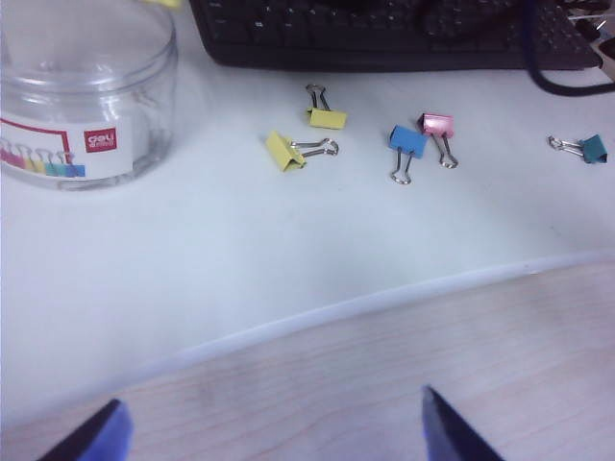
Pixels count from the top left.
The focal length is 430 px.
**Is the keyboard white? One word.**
No

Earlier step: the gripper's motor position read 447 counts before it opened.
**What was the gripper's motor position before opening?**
447 counts

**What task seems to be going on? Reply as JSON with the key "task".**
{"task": "picking up scattered binder clips, perhaps to put them in the clear container"}

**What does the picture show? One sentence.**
Colourful binder clips lie on a pale surface near a clear plastic container and a black keyboard, with dark gripper tips at the bottom edge.

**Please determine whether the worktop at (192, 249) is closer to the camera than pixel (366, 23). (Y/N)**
Y

